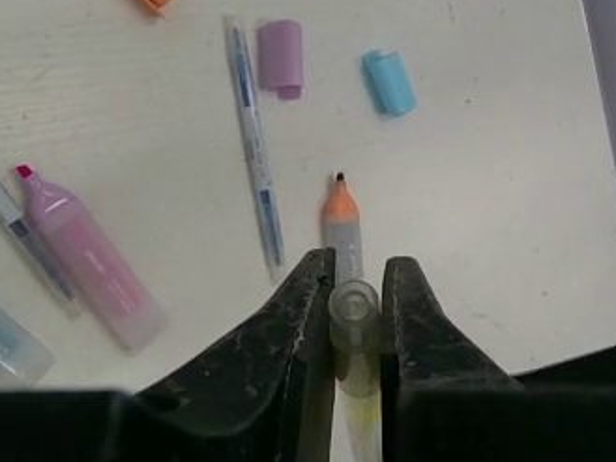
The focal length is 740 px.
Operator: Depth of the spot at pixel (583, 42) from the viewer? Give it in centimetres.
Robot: Around 65.0 cm.
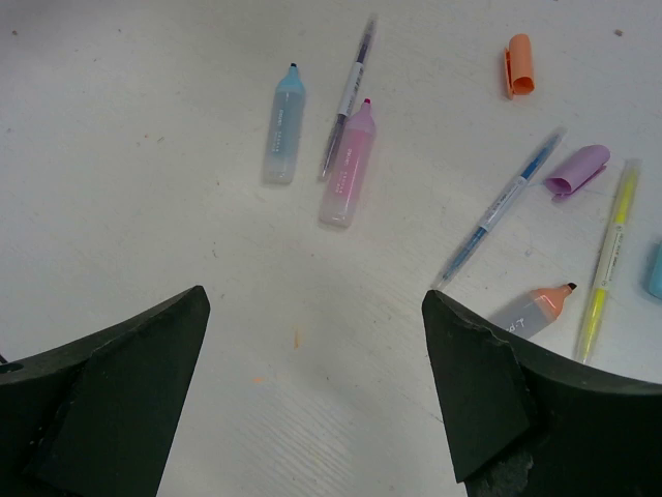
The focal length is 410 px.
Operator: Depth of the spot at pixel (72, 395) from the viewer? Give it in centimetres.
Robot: Around 7.3 cm.
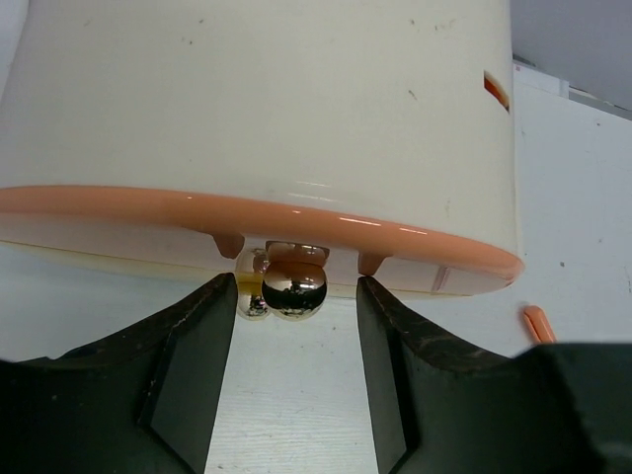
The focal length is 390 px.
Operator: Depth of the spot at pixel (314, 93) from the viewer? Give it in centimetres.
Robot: Around 10.6 cm.
